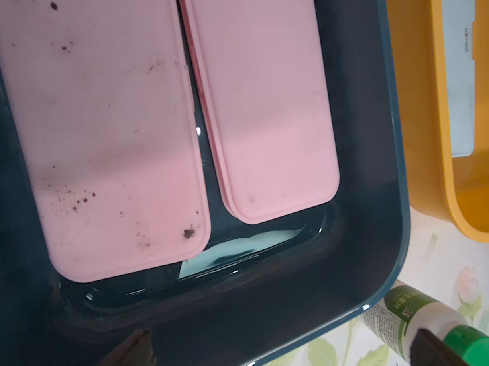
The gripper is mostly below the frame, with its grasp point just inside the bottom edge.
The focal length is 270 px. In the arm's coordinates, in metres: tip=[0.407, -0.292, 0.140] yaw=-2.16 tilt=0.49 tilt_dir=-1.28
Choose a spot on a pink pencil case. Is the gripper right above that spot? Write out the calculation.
Pink pencil case: pixel (246, 4)
Going straight down, the gripper lands at: (234, 247)
Error right in the image: about 0.007 m
Error up in the image: about 0.159 m
Image right, in the arm's axes = (cos(yaw), sin(yaw)) = (cos(-2.16), sin(-2.16)) = (-0.556, -0.831)
Image up, in the arm's axes = (-sin(yaw), cos(yaw)) = (0.831, -0.556)
Move = error right * image right + error up * image up = 0.007 * (-0.556, -0.831) + 0.159 * (0.831, -0.556) = (0.128, -0.094) m
Target = tip + move = (0.407, -0.292) + (0.128, -0.094) = (0.535, -0.386) m
Length of the move = sqrt(0.128^2 + (-0.094)^2) = 0.159 m
Lined up (within 0.02 m)? 0.159 >= 0.02, so no
